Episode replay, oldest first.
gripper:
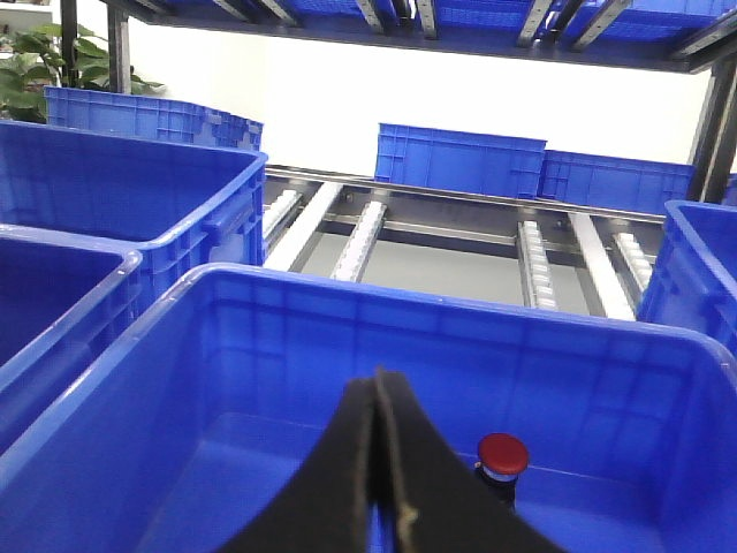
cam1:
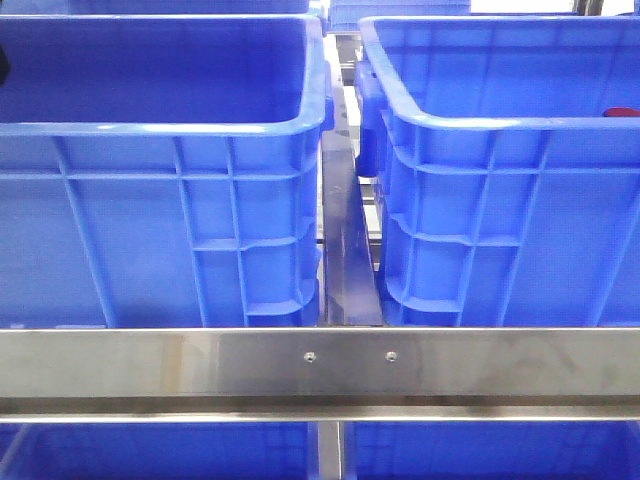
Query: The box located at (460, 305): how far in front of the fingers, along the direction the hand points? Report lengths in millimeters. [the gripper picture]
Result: 324
